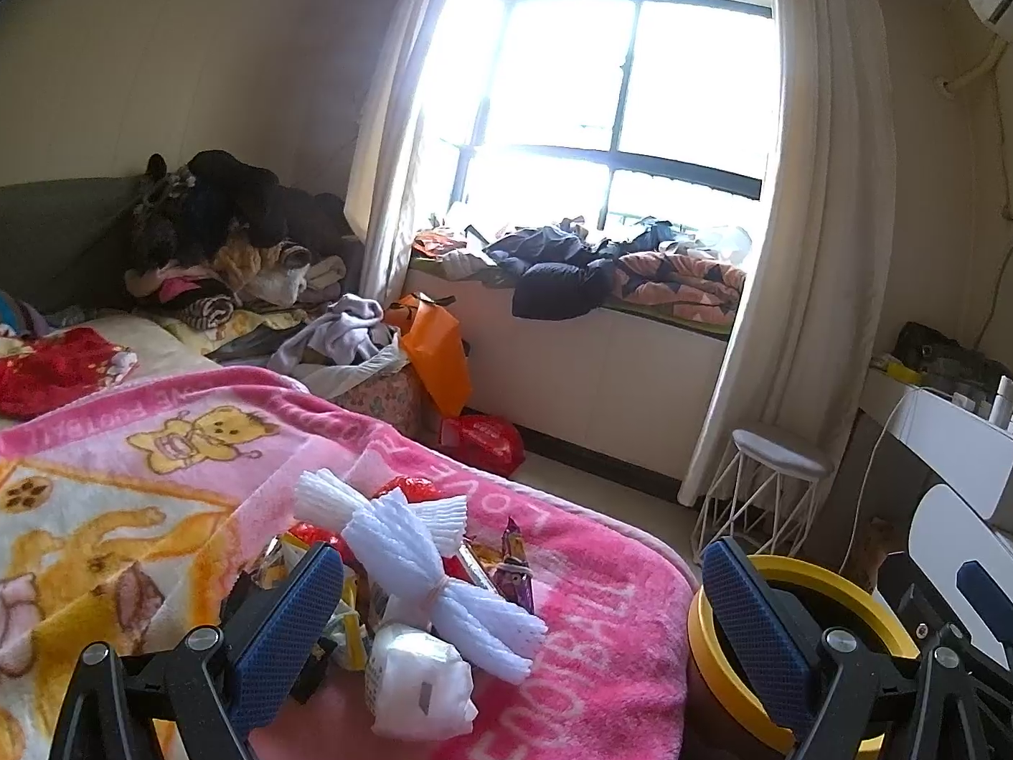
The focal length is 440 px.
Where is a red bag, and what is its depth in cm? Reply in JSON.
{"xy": [481, 438], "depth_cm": 165.6}
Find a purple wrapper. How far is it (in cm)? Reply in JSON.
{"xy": [513, 570], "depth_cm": 34.3}
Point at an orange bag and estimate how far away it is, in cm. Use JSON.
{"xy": [437, 359], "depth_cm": 157.3}
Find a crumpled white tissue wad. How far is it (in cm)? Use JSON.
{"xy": [420, 689], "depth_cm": 18.0}
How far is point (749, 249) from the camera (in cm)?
139.4
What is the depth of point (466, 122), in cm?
221.5
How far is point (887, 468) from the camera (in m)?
1.118
